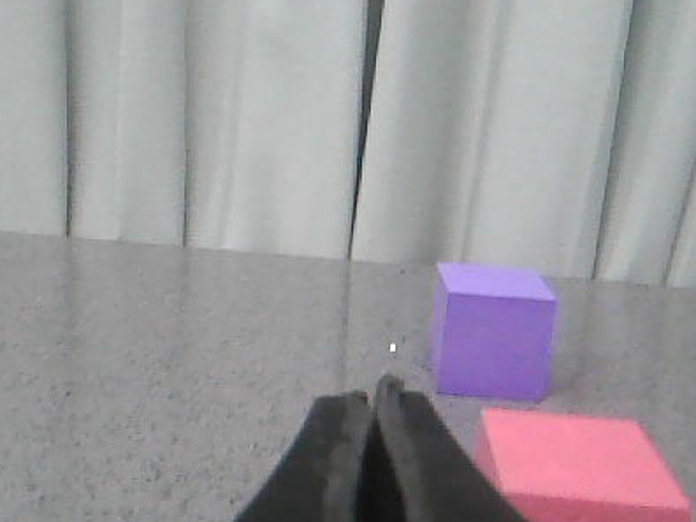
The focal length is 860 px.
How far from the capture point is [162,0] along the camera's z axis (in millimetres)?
682

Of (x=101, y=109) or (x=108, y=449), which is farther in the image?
(x=101, y=109)

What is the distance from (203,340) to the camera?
21.35 inches

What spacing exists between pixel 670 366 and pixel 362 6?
14.24 inches

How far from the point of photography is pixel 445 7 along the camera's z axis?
0.693m

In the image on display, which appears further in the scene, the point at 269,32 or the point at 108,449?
the point at 269,32

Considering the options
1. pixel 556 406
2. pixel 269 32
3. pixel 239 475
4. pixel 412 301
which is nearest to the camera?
pixel 239 475

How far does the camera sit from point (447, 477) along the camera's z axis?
0.092 metres

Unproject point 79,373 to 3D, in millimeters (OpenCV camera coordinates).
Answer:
(-147, 62, 480)

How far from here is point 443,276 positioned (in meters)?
0.502

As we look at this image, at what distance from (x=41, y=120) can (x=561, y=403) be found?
470 mm

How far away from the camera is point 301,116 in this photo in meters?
0.715

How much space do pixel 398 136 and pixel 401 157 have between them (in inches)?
0.73

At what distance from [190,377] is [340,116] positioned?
302 millimetres

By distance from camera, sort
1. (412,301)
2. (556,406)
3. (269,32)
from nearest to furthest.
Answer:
(556,406) → (412,301) → (269,32)

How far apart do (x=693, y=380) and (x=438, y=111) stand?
0.999 ft

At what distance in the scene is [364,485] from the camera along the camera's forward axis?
101 mm

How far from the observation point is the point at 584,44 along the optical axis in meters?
0.684

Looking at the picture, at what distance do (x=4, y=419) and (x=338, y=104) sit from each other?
38.5cm

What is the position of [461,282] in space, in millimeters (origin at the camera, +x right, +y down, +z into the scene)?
(65, 12, 492)

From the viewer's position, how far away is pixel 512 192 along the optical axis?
730 mm

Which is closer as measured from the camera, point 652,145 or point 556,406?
point 556,406

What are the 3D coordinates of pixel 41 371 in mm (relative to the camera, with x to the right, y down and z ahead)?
(-168, 61, 479)
